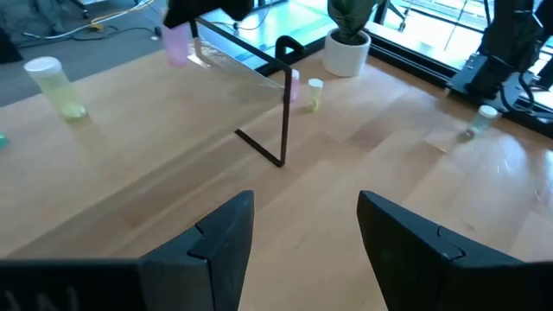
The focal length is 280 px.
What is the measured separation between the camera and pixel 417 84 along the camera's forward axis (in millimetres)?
642

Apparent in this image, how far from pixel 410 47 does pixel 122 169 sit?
712 mm

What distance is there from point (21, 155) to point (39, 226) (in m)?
0.09

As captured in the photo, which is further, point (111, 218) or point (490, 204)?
point (490, 204)

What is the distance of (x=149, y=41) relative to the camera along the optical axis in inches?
100.24

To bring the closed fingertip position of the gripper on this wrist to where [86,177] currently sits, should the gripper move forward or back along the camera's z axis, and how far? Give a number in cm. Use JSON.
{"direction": "forward", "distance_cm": 14.4}

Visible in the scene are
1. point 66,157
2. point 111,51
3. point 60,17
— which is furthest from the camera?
point 60,17

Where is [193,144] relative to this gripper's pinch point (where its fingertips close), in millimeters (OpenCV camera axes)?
(-98, -33, 177)

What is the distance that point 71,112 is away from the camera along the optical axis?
0.980 ft

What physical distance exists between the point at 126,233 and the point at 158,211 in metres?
0.05

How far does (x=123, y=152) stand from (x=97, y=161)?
0.078 ft

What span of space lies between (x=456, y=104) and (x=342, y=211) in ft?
1.28

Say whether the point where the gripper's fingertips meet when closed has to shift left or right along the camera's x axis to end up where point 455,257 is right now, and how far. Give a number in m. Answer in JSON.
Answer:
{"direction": "right", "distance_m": 0.027}

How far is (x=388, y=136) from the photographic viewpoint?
0.52 metres

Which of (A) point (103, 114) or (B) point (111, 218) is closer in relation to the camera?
(A) point (103, 114)

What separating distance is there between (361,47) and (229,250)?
613 mm

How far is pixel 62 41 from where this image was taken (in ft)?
8.11

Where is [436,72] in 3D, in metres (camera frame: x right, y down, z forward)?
(0.366, -0.200, 0.644)

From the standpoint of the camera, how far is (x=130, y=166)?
0.869ft

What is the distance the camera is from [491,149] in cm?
51.2

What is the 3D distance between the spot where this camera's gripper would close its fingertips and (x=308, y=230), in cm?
29.5

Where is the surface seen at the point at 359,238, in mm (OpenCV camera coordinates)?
(112, 110, 386)

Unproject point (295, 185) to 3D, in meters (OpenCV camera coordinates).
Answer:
(0.025, 0.042, 0.440)

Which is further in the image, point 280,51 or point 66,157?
point 280,51

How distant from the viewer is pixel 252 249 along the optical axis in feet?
1.21

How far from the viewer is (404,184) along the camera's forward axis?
450 millimetres

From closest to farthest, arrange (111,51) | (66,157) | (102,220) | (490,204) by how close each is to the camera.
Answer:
1. (66,157)
2. (102,220)
3. (490,204)
4. (111,51)
